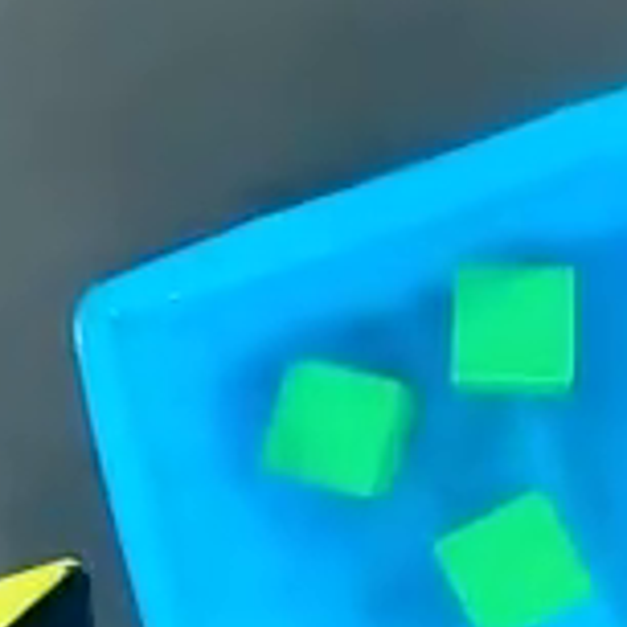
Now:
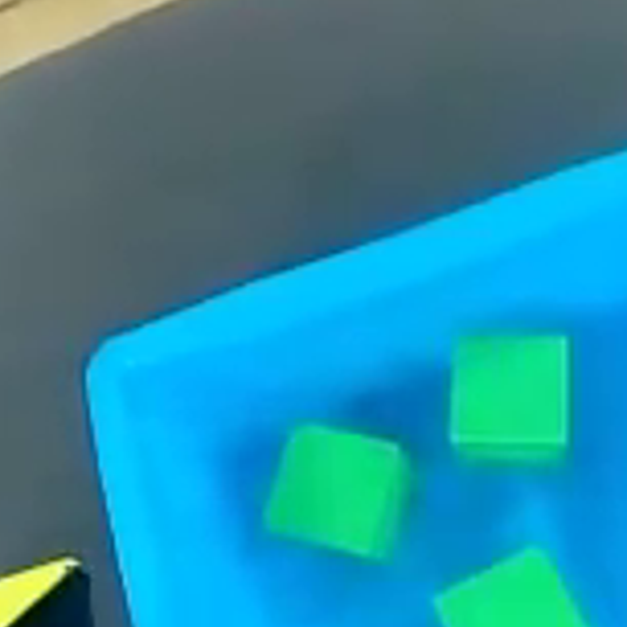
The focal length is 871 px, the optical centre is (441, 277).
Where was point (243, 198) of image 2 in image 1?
[235, 108]
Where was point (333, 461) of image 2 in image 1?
[333, 402]
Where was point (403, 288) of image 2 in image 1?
[403, 233]
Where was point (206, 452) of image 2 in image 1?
[201, 384]
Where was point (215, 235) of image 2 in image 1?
[205, 148]
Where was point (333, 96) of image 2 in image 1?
out of view
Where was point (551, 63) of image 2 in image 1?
out of view
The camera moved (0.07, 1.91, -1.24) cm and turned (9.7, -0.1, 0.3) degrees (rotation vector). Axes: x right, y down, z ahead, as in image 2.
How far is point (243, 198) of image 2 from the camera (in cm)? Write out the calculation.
Match in image 1: (235, 108)
Lens distortion: too large to triangulate
Estimated depth: about 29.2 cm
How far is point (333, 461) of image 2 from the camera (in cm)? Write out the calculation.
Match in image 1: (333, 402)
Lens distortion: small
Corrected for the turn = (333, 402) rotated by (-9.7, 0.1, -0.3) degrees = (331, 558)
Parallax in y = 558 - 461 = 97 px
Pixels from centre = 558 - 277 = 281 px
Depth = (focal length * move down - pixels from centre * move ahead) / parallax = (871 * 1.91 - 281 * (-1.24)) / 97 = (1663.61 - (-348.44)) / 97 = 2012.05 / 97 = 20.7 cm
